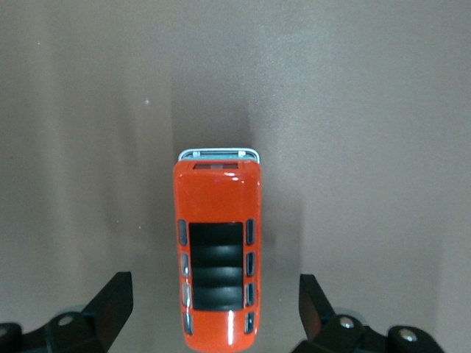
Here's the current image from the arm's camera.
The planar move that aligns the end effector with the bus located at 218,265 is 0.1 in right and 0.7 in up.
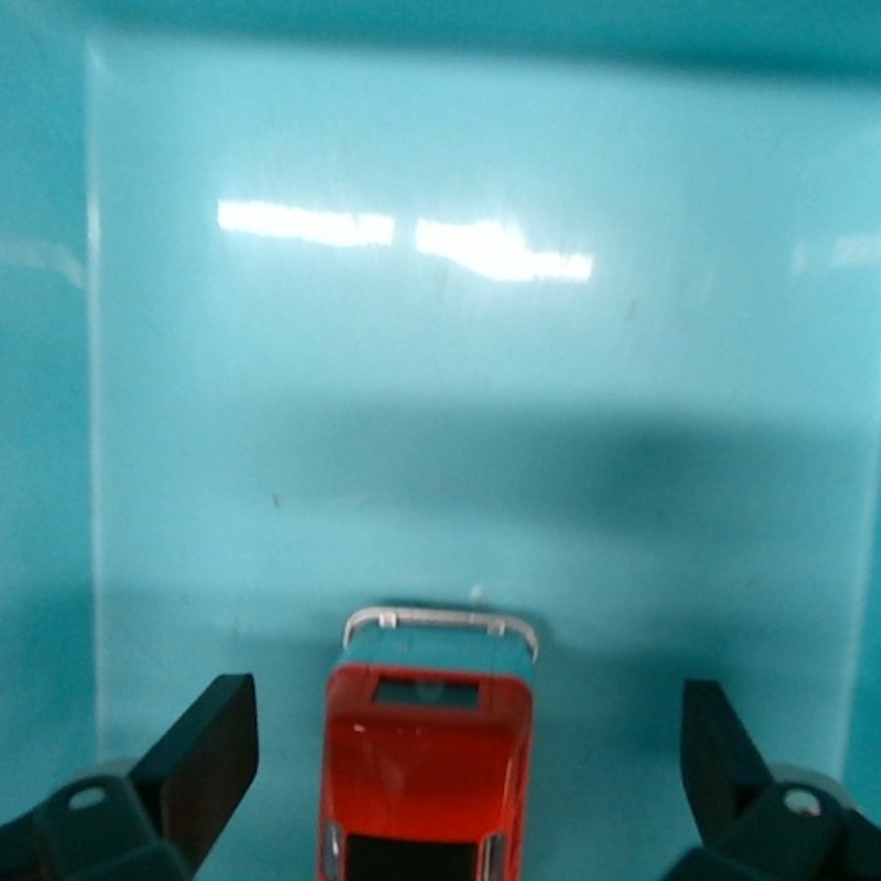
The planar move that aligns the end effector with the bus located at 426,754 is 0.4 in left and 0.2 in down.
